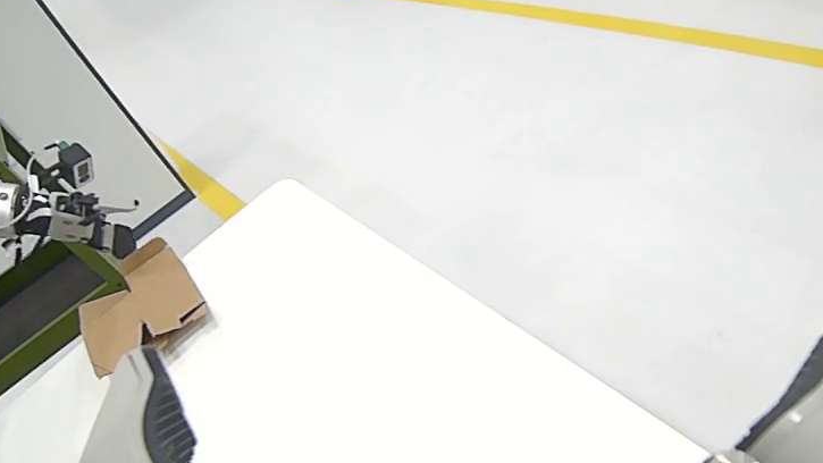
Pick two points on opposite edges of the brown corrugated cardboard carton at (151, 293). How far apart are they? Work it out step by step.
True span ≈ 16.2 cm
Opposite edges: (83, 334), (188, 272)
Apparent span = √((188 - 83)² + (334 - 272)²) = 122 px
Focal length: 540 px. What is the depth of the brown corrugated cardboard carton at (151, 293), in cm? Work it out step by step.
Distance from the camera = focal length · true span / apparent span = 540 · 16.2 / 122 = 71.7 cm
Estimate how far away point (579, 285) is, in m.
1.351
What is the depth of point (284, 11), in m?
3.051
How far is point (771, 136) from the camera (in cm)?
148.5
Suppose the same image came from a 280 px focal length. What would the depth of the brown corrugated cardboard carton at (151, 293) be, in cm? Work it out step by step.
Distance from the camera = focal length · true span / apparent span = 280 · 16.2 / 122 = 37.2 cm
